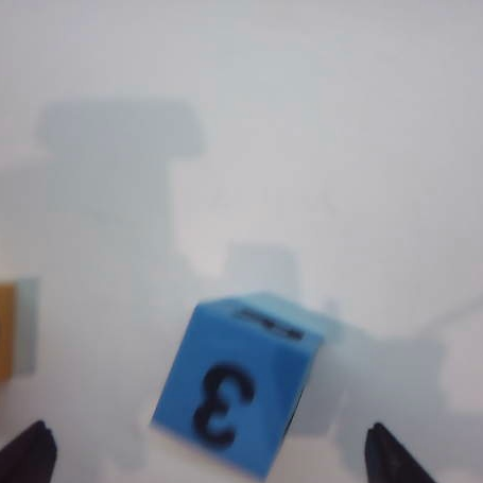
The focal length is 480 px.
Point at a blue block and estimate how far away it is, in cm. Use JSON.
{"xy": [242, 365], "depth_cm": 18.7}
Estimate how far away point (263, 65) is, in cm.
25.0
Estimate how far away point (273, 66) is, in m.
0.249
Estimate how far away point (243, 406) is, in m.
0.186
